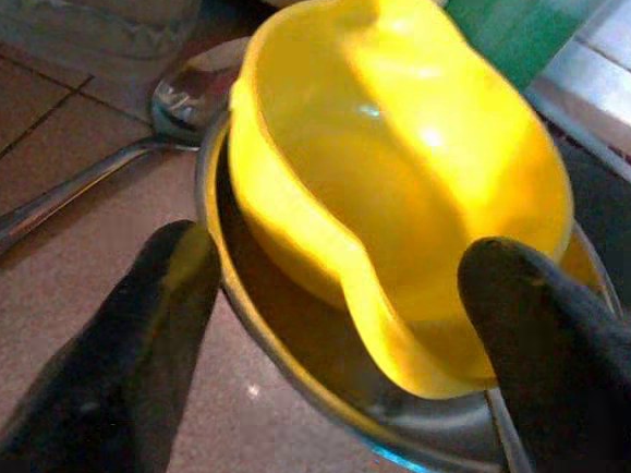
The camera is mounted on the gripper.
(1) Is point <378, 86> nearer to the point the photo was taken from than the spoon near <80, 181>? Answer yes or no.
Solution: No
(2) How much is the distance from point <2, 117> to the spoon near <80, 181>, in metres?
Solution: About 0.039 metres apart.
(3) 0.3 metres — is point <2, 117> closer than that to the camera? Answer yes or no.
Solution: Yes
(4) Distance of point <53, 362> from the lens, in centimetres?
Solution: That's 6.1 centimetres.
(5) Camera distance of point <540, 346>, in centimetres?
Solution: I'd say 7.5 centimetres.
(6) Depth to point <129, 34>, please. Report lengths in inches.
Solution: Point <129, 34> sits about 6.9 inches away.
